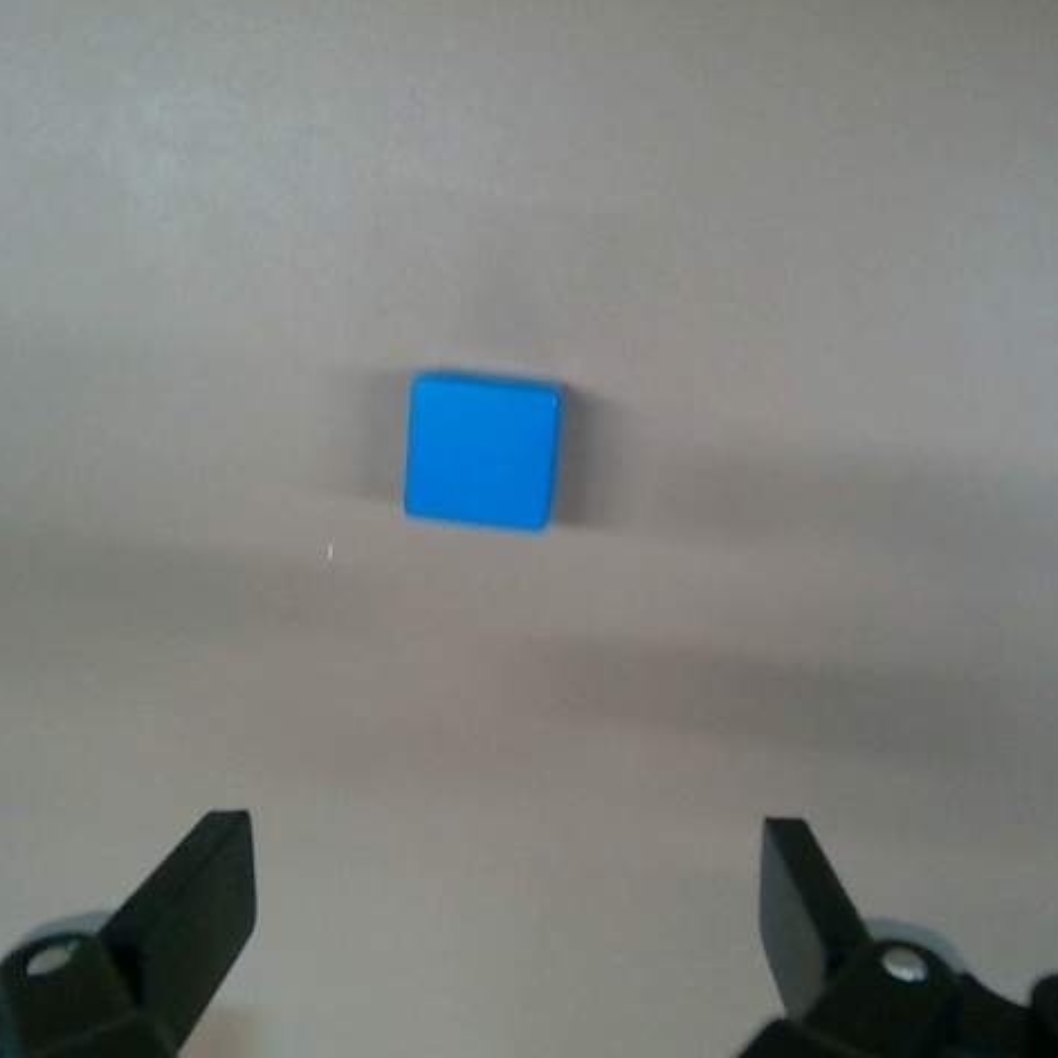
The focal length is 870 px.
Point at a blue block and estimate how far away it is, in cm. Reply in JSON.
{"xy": [481, 430], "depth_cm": 29.5}
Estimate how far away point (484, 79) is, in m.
0.313
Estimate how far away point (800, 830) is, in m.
0.140
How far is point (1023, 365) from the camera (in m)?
0.334
